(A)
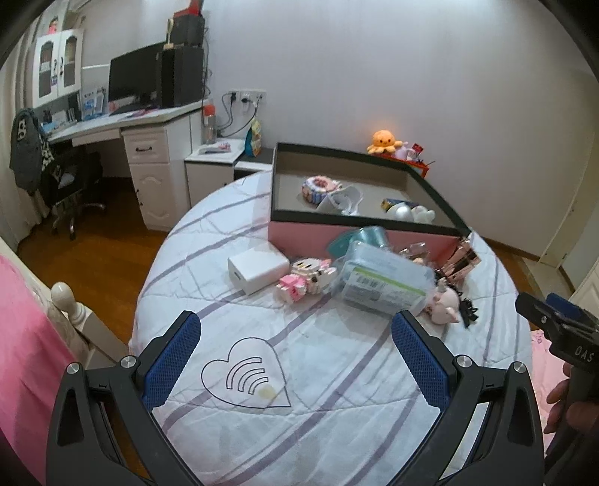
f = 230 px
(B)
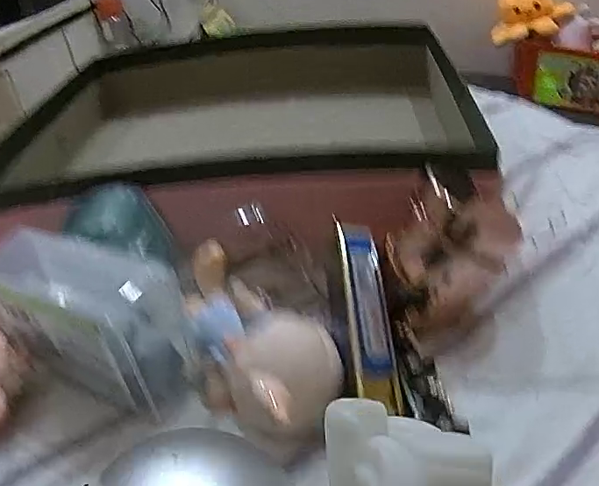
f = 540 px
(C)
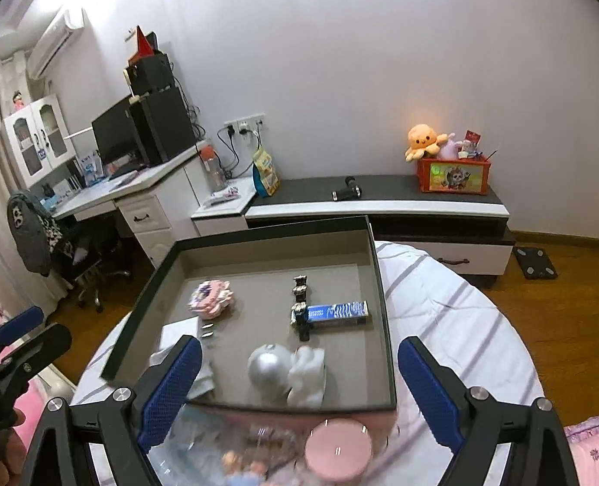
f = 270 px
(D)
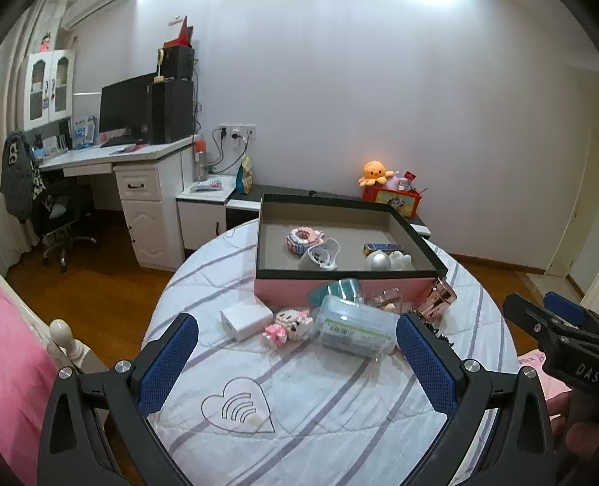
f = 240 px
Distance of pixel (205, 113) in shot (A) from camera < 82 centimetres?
no

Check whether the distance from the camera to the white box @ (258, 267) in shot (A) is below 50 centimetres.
yes

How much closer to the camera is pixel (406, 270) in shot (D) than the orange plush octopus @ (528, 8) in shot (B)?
78.2 centimetres

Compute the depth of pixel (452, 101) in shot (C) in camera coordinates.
approximately 97.3 centimetres

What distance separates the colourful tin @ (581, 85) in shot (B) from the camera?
approximately 110.6 centimetres

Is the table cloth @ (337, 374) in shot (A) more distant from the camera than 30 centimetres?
no

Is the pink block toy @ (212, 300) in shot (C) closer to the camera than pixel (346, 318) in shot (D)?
no

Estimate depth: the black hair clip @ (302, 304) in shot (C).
approximately 25.7 centimetres

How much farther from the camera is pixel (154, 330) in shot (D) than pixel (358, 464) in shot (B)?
15.9 centimetres

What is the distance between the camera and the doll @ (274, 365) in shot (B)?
approximately 16.7 centimetres

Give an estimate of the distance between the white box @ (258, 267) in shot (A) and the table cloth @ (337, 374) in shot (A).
approximately 11.9 centimetres

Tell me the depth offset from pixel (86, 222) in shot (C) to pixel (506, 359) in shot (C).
approximately -127.1 centimetres

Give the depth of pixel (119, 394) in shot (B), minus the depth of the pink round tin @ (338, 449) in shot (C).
5.5 centimetres

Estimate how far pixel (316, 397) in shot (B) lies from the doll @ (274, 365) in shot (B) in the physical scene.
approximately 1.7 centimetres

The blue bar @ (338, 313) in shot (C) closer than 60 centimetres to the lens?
yes

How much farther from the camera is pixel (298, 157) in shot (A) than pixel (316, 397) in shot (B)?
24.4 centimetres

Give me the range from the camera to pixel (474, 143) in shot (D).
approximately 126.3 centimetres

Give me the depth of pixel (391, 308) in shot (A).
approximately 20.1 centimetres

